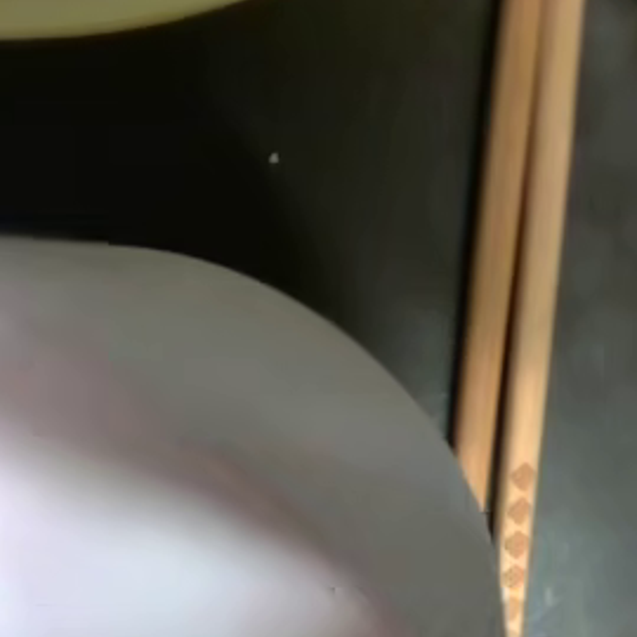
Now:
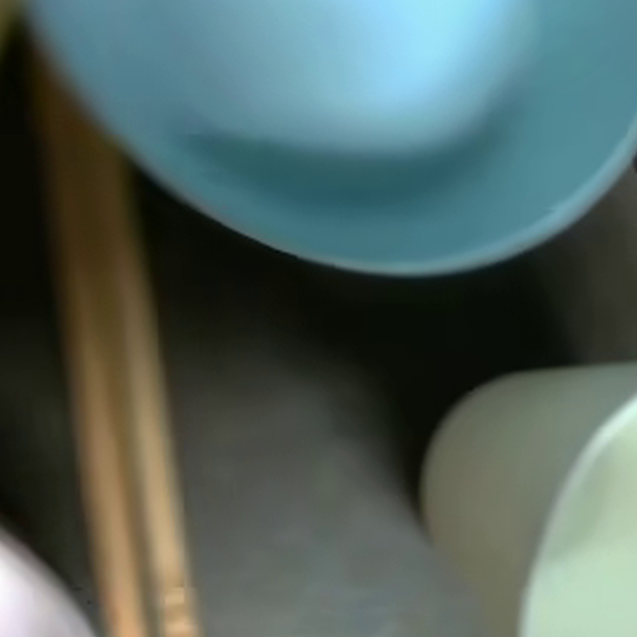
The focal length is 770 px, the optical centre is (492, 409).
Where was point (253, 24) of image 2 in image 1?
out of view
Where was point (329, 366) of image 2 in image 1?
out of view
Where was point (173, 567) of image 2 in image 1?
[524, 459]
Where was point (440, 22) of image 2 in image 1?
out of view
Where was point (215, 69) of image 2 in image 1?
out of view
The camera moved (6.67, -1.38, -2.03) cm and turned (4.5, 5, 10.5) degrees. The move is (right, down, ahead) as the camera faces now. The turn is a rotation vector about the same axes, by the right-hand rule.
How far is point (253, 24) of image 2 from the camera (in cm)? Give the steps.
Match in image 1: out of view, so can't triangulate
Estimated depth ≈ 16.4 cm
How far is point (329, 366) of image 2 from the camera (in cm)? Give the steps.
Match in image 1: out of view, so can't triangulate
Estimated depth ≈ 18.2 cm
